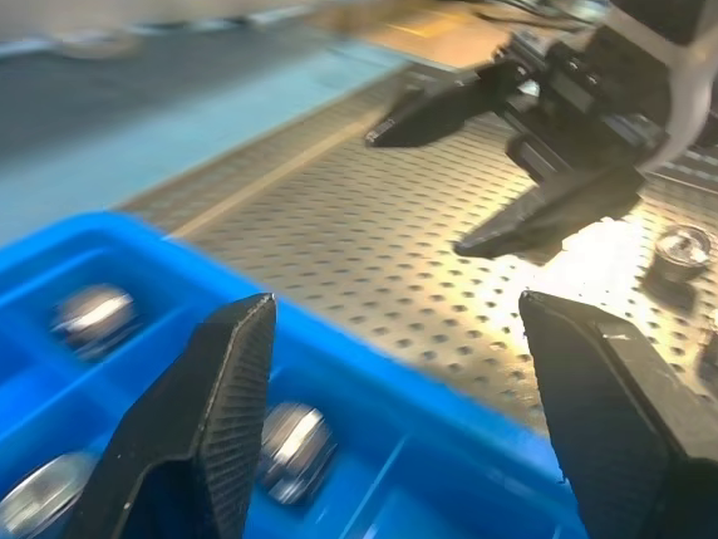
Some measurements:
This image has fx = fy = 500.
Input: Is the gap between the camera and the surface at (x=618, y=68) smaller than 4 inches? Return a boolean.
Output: False
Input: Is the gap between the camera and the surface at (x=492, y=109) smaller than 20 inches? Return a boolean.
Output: True
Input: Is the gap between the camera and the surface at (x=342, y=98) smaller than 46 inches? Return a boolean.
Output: True
